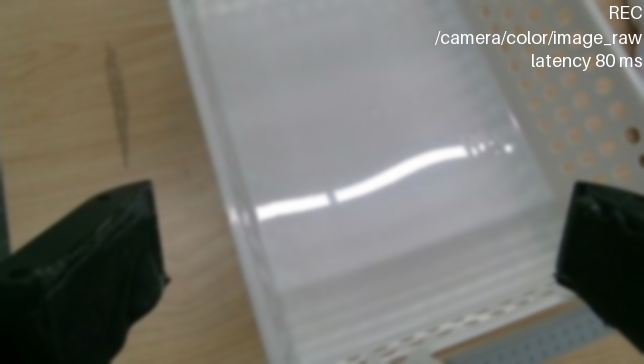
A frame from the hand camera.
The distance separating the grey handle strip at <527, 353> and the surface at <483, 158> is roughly 144 millimetres.
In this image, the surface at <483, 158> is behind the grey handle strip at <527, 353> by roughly 114 millimetres.
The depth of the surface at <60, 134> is 251 millimetres.
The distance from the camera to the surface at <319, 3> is 298 millimetres.
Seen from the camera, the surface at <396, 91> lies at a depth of 280 millimetres.
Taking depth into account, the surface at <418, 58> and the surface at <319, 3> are 83 millimetres apart.
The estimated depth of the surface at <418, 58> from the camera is 290 millimetres.
